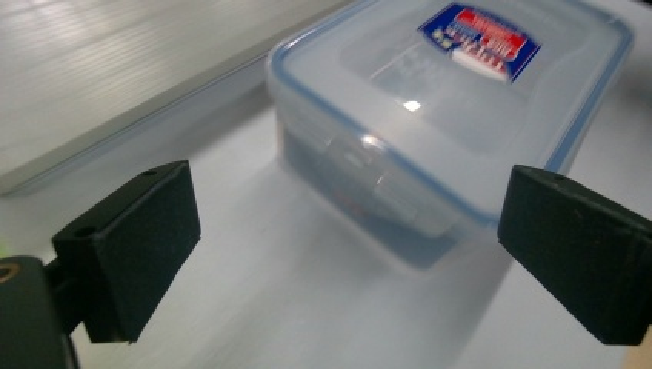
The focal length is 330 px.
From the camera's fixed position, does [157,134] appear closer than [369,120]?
No

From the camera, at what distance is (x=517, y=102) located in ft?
0.488

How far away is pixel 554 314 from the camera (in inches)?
6.54

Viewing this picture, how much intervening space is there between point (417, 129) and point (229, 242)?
0.103 metres

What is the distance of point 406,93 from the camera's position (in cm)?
14.4

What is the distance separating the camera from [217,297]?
0.151 meters

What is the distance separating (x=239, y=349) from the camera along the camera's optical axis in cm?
14.1

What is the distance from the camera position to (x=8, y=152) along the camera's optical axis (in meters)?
0.161

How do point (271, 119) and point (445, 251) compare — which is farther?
point (271, 119)

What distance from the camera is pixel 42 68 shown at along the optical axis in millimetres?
192

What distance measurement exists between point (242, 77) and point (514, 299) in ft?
0.689

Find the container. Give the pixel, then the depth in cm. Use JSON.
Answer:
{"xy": [452, 108], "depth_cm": 14.2}

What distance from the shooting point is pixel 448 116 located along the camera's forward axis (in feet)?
0.459

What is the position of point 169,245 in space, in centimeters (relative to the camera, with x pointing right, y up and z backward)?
(-3.9, -1.5, -8.3)

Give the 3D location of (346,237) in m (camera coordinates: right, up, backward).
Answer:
(0.011, -0.028, -0.175)

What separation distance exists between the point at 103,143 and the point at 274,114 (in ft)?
0.321

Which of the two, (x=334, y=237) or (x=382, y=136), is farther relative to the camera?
(x=334, y=237)
